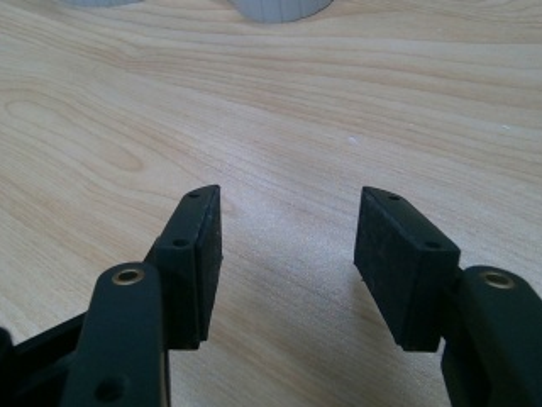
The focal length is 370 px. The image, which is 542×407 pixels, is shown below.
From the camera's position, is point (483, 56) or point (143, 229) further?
point (483, 56)

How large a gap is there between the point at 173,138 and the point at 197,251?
9.8cm

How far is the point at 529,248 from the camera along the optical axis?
112 millimetres

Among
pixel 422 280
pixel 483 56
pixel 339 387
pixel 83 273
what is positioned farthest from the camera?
pixel 483 56

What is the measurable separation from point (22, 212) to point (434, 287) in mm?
156

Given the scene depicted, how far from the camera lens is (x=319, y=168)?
0.139 m

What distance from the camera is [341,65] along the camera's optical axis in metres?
0.168

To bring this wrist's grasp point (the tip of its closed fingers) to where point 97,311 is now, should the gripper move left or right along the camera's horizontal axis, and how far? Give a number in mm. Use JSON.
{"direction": "left", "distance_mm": 33}

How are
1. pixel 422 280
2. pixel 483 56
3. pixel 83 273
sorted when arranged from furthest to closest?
1. pixel 483 56
2. pixel 83 273
3. pixel 422 280

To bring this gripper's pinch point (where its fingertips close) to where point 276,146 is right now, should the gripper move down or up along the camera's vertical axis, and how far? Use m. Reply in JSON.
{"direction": "up", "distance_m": 0.029}

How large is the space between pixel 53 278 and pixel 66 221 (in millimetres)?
24

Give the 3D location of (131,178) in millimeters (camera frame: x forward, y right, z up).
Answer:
(150, -58, 10)

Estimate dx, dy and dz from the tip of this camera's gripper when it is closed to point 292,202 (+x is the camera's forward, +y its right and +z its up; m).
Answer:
(0.020, 0.002, 0.007)

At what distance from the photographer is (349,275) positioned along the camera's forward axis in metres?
0.115

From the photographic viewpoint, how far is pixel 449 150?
5.31 inches

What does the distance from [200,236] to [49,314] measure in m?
0.081

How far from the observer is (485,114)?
141 millimetres

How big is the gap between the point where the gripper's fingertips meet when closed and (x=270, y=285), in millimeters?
21

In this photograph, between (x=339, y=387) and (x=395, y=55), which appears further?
(x=395, y=55)

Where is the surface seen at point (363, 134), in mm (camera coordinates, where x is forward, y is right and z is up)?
(144, 36, 27)

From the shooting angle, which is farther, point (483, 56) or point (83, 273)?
point (483, 56)

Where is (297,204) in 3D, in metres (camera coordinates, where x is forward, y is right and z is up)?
(0.132, 0.009, 0.000)

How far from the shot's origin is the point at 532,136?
133mm

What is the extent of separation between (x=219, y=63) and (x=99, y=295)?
0.486ft

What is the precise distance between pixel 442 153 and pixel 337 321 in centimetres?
7.2

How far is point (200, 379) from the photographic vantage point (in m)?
0.105

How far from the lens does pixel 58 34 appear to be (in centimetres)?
22.4
